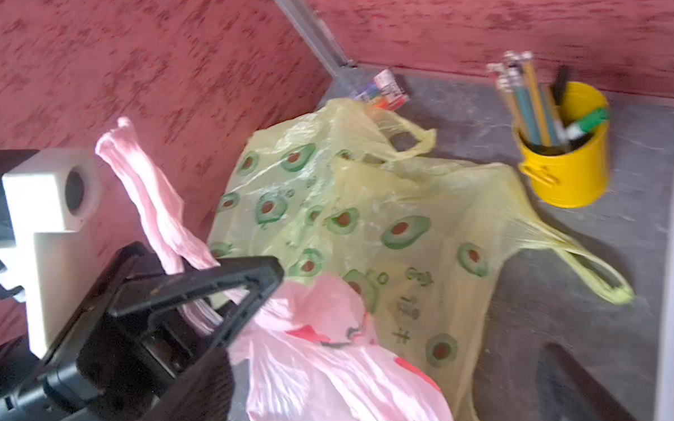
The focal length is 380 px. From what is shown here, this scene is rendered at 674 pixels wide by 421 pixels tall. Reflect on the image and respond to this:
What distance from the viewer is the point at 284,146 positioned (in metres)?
0.679

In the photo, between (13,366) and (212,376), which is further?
(13,366)

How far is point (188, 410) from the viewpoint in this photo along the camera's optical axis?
0.294ft

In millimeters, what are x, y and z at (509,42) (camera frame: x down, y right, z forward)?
(-231, 255, 510)

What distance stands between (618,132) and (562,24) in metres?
0.150

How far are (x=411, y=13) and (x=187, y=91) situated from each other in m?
0.404

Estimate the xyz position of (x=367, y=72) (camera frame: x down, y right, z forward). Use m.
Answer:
(-0.271, 0.067, 0.761)

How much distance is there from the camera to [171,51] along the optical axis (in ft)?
2.067

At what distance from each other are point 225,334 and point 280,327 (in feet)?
0.133

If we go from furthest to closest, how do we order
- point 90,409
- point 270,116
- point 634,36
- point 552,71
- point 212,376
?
point 270,116, point 552,71, point 634,36, point 90,409, point 212,376

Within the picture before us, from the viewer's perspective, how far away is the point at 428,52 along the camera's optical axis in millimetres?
645

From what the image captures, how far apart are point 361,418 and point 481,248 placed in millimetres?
264

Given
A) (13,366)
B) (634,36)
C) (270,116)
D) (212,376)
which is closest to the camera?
(212,376)

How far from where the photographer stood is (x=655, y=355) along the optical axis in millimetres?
353

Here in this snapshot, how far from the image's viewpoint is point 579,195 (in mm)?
418

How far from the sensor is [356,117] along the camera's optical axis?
0.595 metres

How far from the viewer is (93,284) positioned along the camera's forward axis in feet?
0.747

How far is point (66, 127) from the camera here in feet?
1.887

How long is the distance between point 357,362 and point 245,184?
1.621 ft

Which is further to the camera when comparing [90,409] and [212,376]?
[90,409]

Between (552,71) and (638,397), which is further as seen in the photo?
(552,71)

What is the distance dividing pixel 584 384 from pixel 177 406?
86 mm

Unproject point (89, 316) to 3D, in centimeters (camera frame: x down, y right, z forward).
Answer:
(4.6, -11.9, 20.8)
